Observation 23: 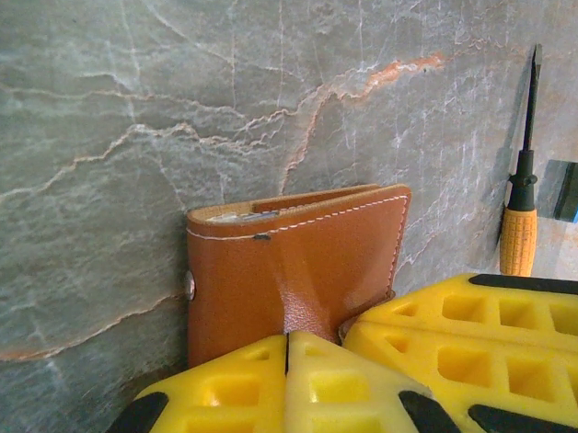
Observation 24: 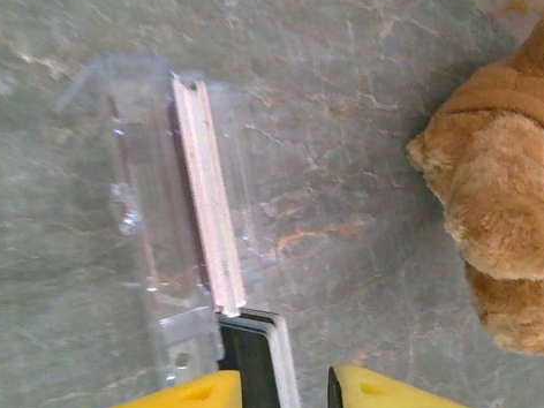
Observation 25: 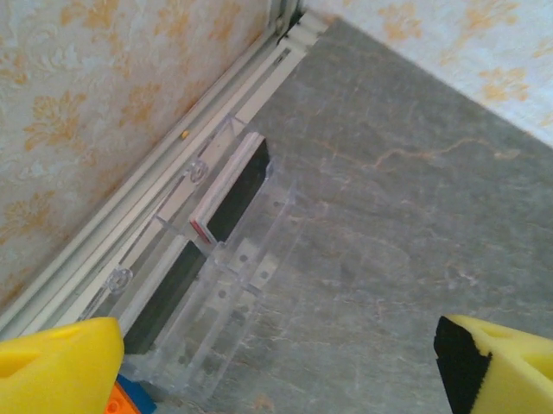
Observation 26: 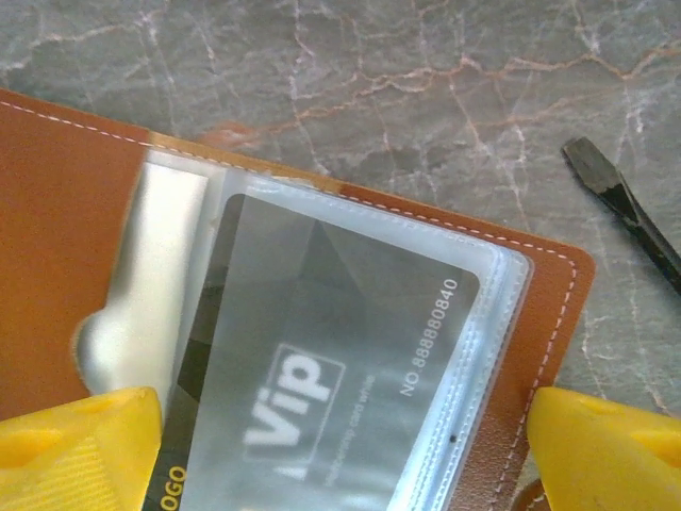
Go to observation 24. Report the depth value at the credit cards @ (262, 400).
~18.5 cm
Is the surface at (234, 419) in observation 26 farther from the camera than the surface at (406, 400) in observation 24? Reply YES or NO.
YES
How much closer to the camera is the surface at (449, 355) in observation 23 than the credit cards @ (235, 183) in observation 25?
16.4 cm
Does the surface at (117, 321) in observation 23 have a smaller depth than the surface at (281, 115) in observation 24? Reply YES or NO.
YES
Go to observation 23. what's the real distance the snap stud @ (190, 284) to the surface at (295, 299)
~2.6 cm
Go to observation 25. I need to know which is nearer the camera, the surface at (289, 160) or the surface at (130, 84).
the surface at (130, 84)
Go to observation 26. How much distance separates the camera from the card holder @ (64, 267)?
~9.8 cm
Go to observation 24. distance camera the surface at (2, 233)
~21.4 cm
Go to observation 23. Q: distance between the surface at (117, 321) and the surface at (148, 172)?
~3.1 cm
